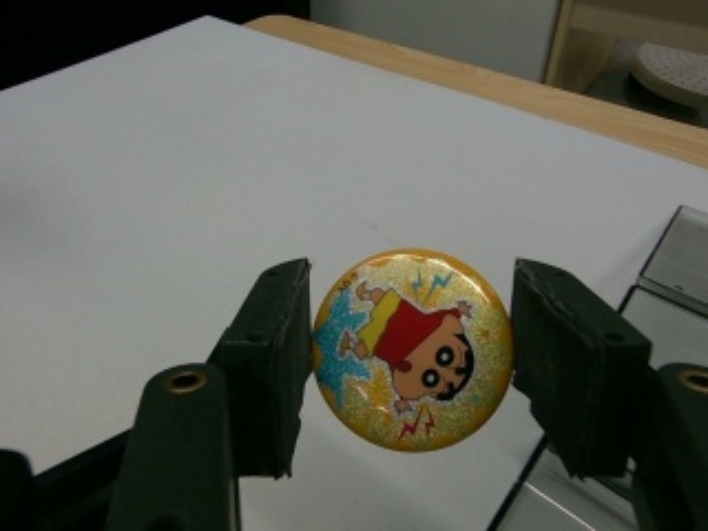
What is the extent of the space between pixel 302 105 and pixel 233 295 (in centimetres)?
20.5

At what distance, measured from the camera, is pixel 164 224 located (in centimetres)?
28.9

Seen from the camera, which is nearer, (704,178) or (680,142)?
(704,178)

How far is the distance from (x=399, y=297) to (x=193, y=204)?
0.24 metres

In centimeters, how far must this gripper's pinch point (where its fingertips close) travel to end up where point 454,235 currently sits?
16.4

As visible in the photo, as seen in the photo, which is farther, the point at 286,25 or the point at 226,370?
the point at 286,25

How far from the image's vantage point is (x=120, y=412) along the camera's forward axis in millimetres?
201

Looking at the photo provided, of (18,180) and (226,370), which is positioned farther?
(18,180)

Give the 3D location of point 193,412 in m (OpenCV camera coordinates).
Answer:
(-0.020, 0.018, 0.060)

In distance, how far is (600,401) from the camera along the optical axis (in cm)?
6.6

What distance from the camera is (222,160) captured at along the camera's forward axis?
1.102ft

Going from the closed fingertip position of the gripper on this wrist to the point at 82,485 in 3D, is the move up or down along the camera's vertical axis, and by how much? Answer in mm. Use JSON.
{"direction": "down", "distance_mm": 22}

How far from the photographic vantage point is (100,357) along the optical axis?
0.728ft

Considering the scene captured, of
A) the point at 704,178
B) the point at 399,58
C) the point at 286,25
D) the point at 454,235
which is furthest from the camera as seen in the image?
the point at 286,25

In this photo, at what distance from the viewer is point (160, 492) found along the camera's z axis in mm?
49

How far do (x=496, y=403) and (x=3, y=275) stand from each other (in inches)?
11.09

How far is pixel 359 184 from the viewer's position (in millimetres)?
306

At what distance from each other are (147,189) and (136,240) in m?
0.05

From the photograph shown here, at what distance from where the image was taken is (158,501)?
4.8cm

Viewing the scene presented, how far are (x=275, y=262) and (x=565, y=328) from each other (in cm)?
20.2

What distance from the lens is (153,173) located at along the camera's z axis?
0.33 m

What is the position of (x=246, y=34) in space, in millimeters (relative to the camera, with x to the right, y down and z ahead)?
(-112, -242, 504)

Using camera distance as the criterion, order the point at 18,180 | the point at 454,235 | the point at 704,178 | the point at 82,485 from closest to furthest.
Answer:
the point at 82,485 < the point at 454,235 < the point at 704,178 < the point at 18,180

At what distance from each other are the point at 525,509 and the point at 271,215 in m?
0.20

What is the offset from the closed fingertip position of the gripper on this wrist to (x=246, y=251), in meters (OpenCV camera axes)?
(-0.071, -0.014, 0.156)

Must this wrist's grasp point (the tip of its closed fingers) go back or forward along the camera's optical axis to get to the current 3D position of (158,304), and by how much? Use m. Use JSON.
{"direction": "forward", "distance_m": 0.131}

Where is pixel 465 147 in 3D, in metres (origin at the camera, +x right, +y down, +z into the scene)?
(0.078, -0.082, 0.332)
